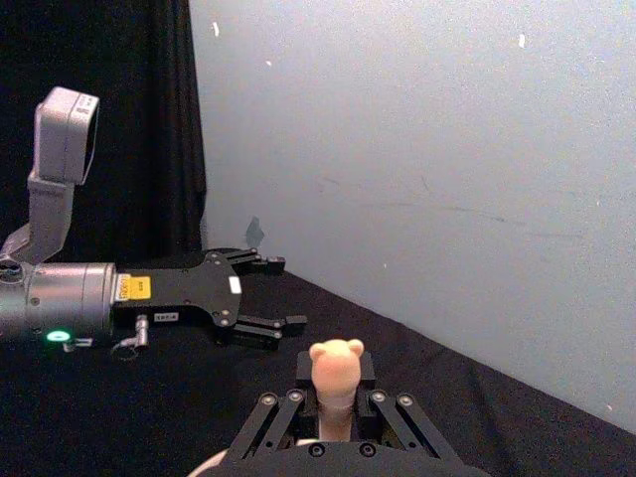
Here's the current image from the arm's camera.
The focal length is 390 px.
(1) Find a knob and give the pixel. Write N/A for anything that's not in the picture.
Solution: (x=336, y=370)
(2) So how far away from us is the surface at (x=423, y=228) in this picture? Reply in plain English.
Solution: I'd estimate 51cm.
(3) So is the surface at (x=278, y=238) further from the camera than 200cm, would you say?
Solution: no
